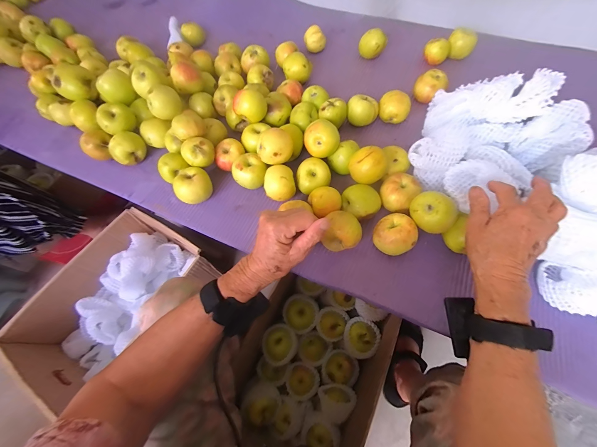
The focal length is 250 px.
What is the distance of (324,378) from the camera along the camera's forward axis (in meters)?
0.615

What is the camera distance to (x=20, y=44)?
0.680 meters

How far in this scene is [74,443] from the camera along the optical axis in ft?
0.700

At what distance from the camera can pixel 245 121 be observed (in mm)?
523

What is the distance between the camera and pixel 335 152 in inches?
17.81

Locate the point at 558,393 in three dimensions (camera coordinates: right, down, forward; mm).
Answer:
(541, 354, 525)

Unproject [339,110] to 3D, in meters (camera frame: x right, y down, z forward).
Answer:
(0.082, -0.223, 0.498)

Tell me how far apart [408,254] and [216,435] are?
1.286ft

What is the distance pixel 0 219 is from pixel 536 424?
998mm

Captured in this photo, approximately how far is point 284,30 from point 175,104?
1.473 feet

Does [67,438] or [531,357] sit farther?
[531,357]

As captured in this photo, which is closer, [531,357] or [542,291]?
[531,357]

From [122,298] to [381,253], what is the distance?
2.124 feet

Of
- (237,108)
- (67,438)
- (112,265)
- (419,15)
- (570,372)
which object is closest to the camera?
(67,438)

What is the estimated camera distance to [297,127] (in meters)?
0.496

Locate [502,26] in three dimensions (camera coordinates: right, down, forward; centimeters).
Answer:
(53.2, -51.2, 65.7)

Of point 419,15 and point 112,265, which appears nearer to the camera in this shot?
point 112,265

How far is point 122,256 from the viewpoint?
642 mm

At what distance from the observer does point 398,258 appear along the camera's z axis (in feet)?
1.341

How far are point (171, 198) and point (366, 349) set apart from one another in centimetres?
52.6

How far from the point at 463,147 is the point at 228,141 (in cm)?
39.3

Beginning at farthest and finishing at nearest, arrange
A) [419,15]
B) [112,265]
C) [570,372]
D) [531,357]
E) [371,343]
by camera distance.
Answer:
[419,15] > [112,265] > [371,343] > [570,372] > [531,357]

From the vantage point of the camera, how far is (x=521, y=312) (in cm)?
25.4
